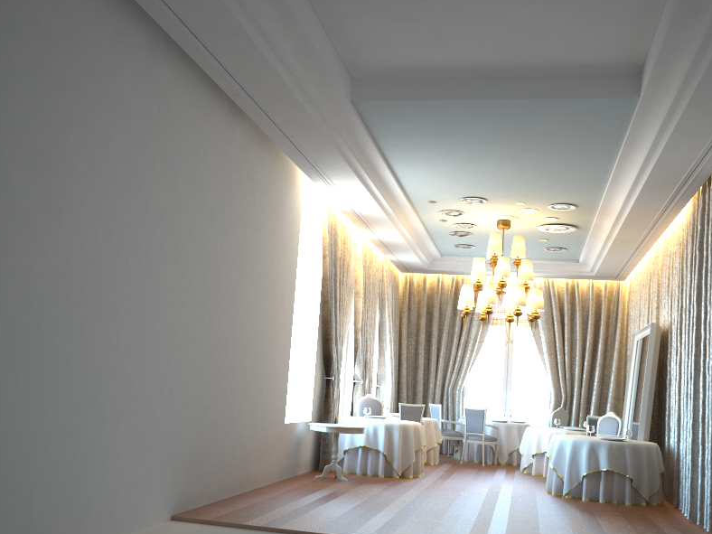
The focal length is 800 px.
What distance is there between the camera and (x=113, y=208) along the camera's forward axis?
20.4 ft

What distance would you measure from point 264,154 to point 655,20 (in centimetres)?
463

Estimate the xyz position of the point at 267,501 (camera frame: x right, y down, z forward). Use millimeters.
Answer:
(-978, 2582, 8730)

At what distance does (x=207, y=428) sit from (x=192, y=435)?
363mm

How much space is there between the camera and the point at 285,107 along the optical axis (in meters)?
8.10

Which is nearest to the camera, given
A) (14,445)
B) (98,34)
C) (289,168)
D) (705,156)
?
(14,445)

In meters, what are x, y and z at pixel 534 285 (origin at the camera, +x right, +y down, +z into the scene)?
(4.02, 0.41, 18.12)

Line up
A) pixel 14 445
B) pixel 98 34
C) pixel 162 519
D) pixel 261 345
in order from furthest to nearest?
pixel 261 345 → pixel 162 519 → pixel 98 34 → pixel 14 445

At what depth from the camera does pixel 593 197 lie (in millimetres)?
11819

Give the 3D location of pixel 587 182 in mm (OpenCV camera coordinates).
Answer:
(3174, -1149, 11075)

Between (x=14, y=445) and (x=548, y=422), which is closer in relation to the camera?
(x=14, y=445)

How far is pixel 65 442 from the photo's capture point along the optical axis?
564 centimetres

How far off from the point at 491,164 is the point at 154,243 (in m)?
5.16

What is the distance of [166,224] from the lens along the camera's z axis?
712cm

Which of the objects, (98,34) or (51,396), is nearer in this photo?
(51,396)

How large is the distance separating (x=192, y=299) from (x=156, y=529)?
214 cm

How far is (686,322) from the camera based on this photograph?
11.0m

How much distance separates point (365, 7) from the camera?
6.97m

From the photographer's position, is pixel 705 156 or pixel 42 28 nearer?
pixel 42 28

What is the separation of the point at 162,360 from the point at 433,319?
11828 millimetres

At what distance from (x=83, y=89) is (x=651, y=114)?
552cm

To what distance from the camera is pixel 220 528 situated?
283 inches

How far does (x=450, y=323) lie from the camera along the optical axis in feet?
60.6
